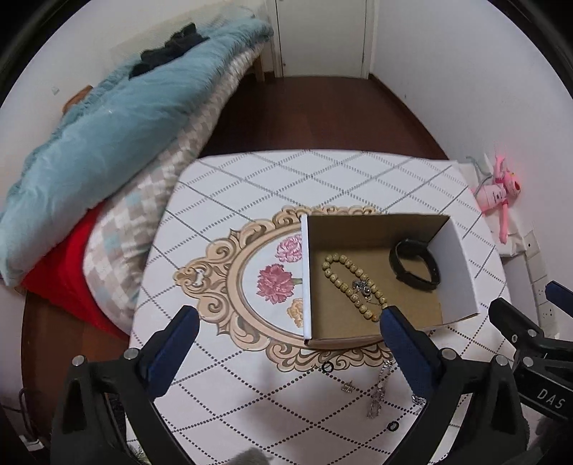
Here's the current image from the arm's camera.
Question: Which is farther away in this picture, the spot at pixel (115, 186) or the spot at pixel (404, 76)?
Answer: the spot at pixel (404, 76)

Question: The spot at pixel (230, 106) is how far from the camera? Give it in millimeters. No need to be exact.
Answer: 1373 mm

Question: Has the spot at pixel (439, 133) got more than 550 mm of space between it and the camera? Return a boolean.
Answer: true

Question: Which sits further from the lens, the spot at pixel (426, 220) or the spot at pixel (383, 86)?
Answer: the spot at pixel (383, 86)

Question: Work out how far the spot at pixel (333, 140) is from the camera's viewpoint. Give it in millimeters. No need to be exact.
Answer: 1074 mm

Question: Estimate the real-world distance between the spot at pixel (115, 186) and the spot at pixel (404, 76). Give it in millimeters. No need to be exact.
Answer: 1757 mm

